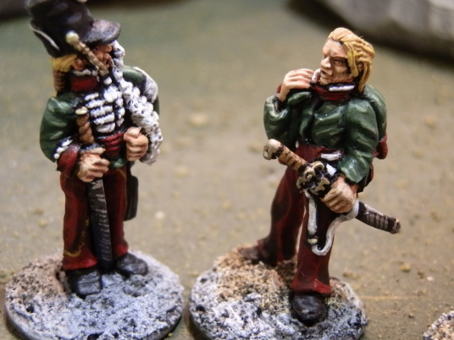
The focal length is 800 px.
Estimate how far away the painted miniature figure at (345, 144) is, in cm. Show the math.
Edges: (341, 28), (303, 324)
True size ≈ 3.4 cm
Apparent size = √((341 − 303)² + (324 − 28)²) = 298 px
Distance from the camera = focal length × true size ÷ apparent size = 800 × 3.4 ÷ 298 = 9.1 cm
